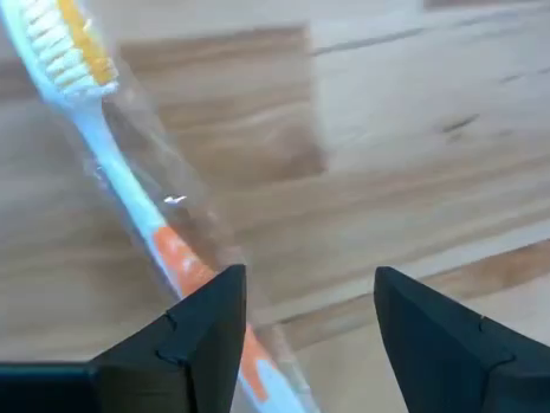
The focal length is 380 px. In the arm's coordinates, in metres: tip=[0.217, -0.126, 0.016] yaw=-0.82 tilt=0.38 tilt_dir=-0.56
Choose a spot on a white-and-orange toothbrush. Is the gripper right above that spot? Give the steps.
White-and-orange toothbrush: at (130, 202)
Spot straight below the gripper: (292, 267)
Gap right in the picture: about -0.046 m
Gap up in the picture: about 0.025 m
Picture right, in the arm's axes = (cos(yaw), sin(yaw)) = (cos(-0.82), sin(-0.82)) = (0.682, -0.731)
Picture up, in the arm's axes = (-sin(yaw), cos(yaw)) = (0.731, 0.682)
Move = gap right * picture right + gap up * picture up = -0.046 * (0.682, -0.731) + 0.025 * (0.731, 0.682) = (-0.013, 0.051) m
New position = tip + move = (0.217, -0.126) + (-0.013, 0.051) = (0.204, -0.075) m
Distance to move = sqrt((-0.013)^2 + 0.051^2) = 0.053 m
Lined up (within 0.02 m)? 0.053 >= 0.02, so no
